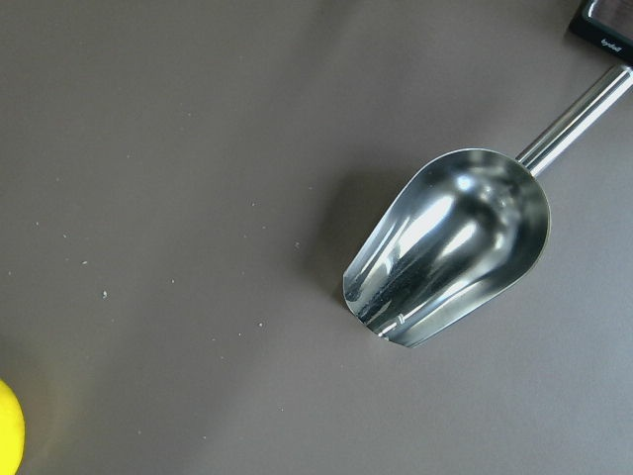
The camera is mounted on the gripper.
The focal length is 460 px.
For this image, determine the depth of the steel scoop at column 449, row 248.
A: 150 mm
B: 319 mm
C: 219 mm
B
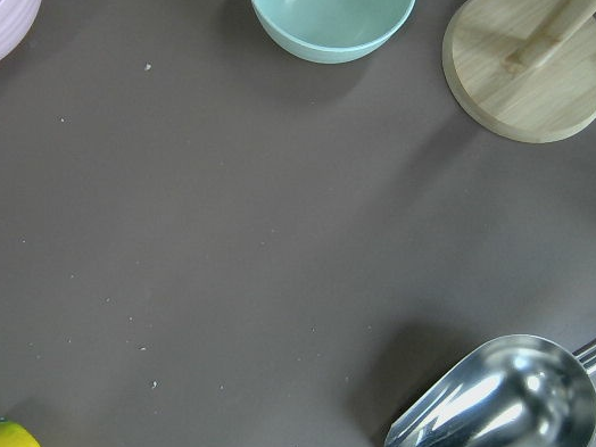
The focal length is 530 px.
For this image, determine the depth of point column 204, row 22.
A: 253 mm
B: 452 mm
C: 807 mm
B
